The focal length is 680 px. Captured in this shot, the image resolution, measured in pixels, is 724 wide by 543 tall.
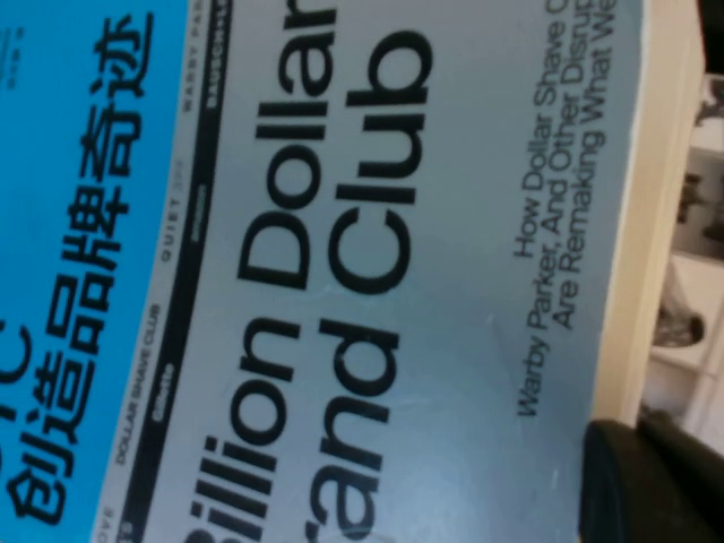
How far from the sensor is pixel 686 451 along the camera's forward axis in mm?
101

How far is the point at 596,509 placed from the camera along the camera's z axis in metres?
0.107

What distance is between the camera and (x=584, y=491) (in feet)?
0.382

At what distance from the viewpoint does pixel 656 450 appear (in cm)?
10.2

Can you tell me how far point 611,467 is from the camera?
0.327 feet
